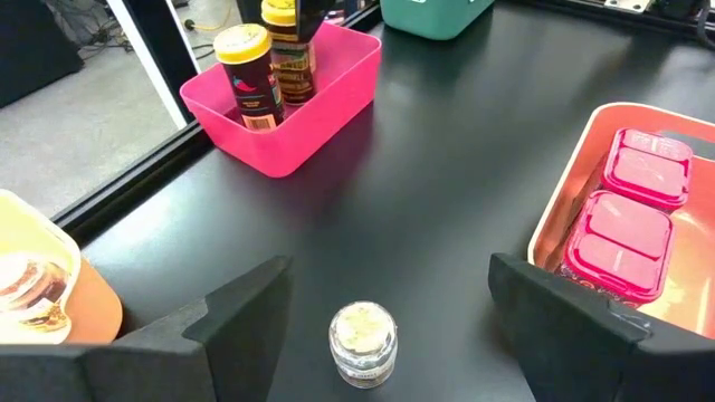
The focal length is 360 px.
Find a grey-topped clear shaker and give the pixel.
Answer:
(363,341)

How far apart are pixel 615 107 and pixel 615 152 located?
0.191 feet

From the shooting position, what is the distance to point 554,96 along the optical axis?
0.419m

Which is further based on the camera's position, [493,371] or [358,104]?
[358,104]

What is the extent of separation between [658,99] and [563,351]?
46.9 centimetres

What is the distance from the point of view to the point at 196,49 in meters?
2.243

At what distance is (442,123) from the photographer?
399 mm

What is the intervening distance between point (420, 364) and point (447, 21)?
42.7 centimetres

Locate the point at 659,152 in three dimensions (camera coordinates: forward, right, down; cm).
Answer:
(24.3, 20.3, -3.5)

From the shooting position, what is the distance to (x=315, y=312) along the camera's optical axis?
0.273m

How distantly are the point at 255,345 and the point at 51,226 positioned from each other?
0.236 metres

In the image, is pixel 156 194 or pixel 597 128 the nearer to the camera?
pixel 597 128

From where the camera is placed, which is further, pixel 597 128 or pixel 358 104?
pixel 358 104

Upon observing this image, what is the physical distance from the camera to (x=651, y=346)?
0.056 metres

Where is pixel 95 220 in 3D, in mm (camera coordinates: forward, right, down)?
(330, -244, 15)

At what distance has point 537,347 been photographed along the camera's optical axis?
8.3cm

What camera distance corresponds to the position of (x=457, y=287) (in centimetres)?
28.0

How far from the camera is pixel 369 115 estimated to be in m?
0.414
